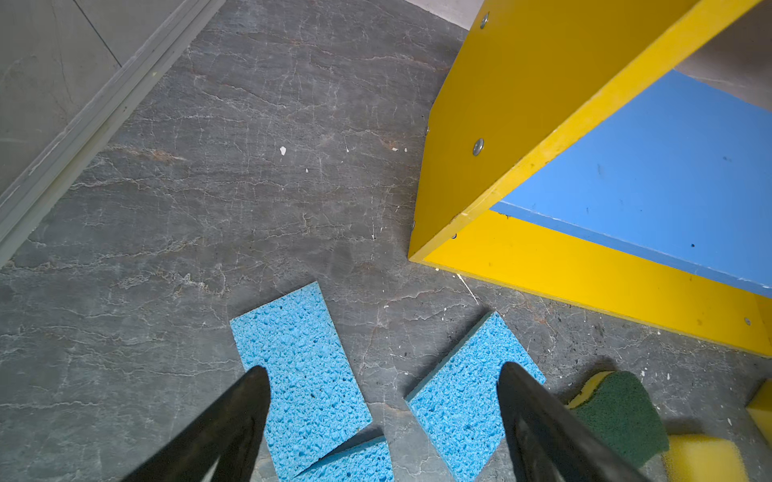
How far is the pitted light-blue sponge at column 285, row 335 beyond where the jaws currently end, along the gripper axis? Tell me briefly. 10.3 centimeters forward.
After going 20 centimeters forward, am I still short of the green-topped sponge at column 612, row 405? no
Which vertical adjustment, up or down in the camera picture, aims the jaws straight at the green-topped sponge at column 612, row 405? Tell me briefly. That's a move down.
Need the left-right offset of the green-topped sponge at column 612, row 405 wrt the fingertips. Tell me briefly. 22.0 centimeters to the right, more or less.
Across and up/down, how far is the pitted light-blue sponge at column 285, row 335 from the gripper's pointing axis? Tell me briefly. It's 8.4 centimeters to the left and 8.8 centimeters down.
